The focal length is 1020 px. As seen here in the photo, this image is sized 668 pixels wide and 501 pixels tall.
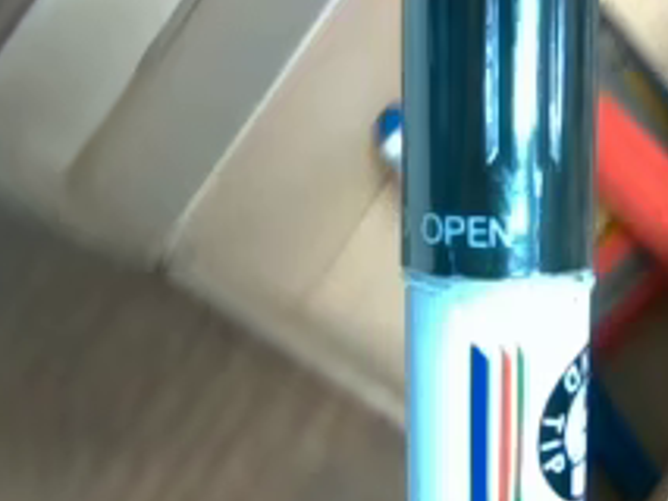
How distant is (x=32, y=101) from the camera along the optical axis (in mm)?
390

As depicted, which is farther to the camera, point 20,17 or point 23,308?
point 20,17

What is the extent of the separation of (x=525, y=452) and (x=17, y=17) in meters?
0.363

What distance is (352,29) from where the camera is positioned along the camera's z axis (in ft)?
0.908

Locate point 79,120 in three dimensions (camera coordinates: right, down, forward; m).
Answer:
(-0.089, -0.046, 0.384)

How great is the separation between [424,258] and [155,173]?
0.305m

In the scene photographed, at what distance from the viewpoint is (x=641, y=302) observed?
1.047 ft

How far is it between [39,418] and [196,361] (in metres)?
0.059

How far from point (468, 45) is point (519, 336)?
2.2cm

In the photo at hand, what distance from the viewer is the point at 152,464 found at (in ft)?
1.153

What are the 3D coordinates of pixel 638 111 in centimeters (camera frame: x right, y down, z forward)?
(9.8, -4.5, 32.2)

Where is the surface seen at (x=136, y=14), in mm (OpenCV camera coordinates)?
(-69, -84, 386)

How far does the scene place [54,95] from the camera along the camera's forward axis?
0.389 metres

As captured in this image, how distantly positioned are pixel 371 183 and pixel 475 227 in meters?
0.266

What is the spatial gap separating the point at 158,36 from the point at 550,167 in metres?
0.326

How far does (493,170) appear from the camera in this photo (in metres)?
0.075

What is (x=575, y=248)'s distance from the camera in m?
0.077

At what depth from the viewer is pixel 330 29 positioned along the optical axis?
26.8 cm

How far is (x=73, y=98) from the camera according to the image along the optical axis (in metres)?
0.387
